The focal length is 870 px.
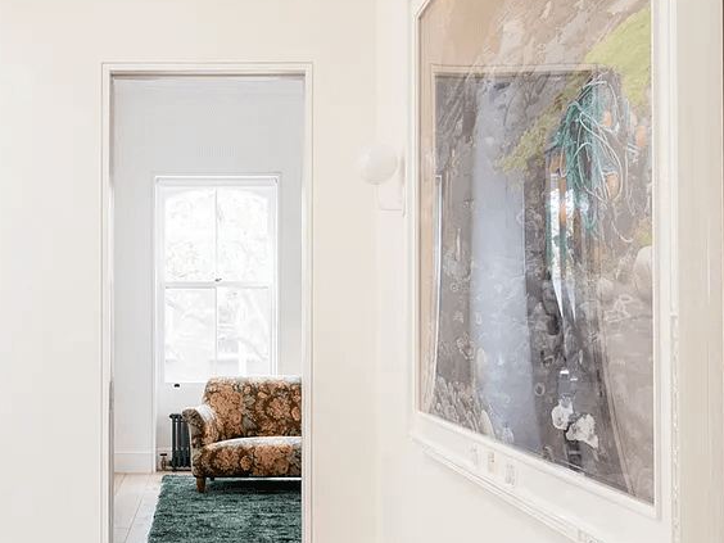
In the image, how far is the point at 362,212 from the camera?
3.43 m

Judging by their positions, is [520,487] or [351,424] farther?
[351,424]

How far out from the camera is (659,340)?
3.97ft

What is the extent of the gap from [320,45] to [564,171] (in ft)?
6.72

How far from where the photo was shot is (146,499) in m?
5.21

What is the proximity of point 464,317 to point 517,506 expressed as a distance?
539mm

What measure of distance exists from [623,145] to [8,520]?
107 inches

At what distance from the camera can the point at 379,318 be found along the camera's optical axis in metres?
3.35

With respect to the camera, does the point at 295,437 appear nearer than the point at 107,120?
No

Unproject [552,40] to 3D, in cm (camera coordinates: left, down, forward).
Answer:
(-32, -40, 165)

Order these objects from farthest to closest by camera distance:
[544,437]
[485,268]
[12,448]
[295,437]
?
[295,437], [12,448], [485,268], [544,437]

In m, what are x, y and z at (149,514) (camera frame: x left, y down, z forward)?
(1.21, 1.39, 4.81)

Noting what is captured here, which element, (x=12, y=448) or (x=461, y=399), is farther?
(x=12, y=448)

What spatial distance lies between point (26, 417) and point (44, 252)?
2.10ft

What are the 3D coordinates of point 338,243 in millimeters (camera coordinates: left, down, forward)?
(100, -105, 3405)

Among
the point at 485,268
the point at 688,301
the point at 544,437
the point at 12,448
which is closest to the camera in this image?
the point at 688,301

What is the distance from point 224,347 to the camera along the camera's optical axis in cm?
665

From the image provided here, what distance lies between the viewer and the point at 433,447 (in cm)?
241

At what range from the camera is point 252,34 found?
341 centimetres

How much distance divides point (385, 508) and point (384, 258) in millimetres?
912

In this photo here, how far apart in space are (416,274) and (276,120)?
425 cm

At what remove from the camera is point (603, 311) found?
4.63 ft

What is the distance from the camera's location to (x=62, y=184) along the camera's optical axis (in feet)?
10.6
